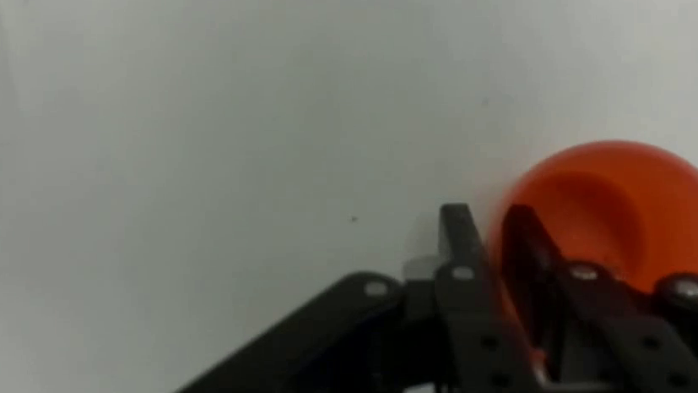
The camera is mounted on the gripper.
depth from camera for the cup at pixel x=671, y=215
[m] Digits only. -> 0.174
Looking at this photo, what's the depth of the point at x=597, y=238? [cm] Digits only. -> 18.5
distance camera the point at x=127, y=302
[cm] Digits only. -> 19.7
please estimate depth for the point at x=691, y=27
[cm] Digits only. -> 16.8
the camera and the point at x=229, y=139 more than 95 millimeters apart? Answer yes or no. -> yes
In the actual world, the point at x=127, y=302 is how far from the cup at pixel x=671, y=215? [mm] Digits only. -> 165
